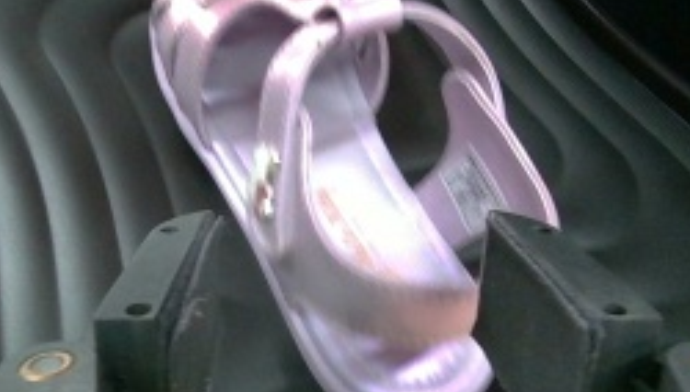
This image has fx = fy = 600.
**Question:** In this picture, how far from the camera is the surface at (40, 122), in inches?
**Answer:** 7.7

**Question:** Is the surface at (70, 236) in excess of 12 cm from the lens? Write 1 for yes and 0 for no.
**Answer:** 1

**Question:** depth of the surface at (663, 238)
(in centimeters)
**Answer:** 21.7

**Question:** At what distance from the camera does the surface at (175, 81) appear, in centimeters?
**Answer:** 19.0

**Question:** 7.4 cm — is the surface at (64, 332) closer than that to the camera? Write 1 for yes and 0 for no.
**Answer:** 0

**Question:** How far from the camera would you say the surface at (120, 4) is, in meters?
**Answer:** 0.231

